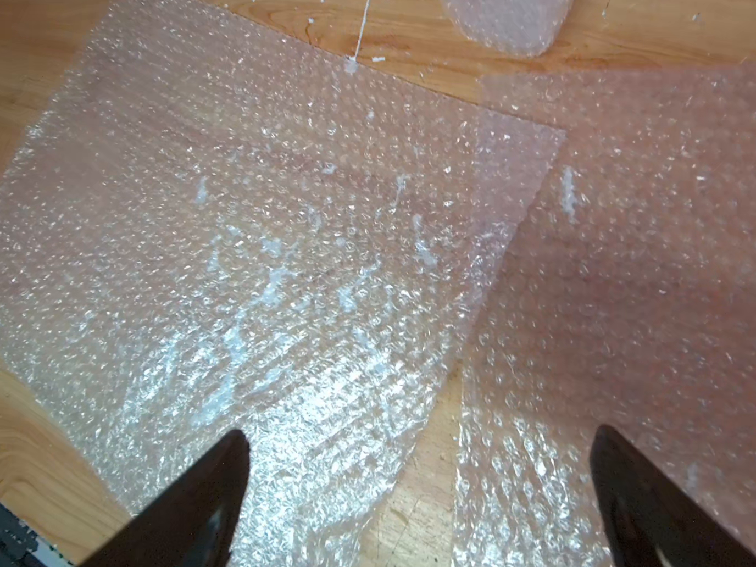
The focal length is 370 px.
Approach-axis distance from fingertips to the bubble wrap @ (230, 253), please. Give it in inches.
6.2 inches.
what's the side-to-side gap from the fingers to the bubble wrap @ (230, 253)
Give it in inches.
5.2 inches left.
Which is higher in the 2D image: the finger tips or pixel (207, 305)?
Pixel (207, 305).
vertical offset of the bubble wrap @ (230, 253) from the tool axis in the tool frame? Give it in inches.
1.3 inches down.
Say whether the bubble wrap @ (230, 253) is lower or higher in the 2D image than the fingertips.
Higher.
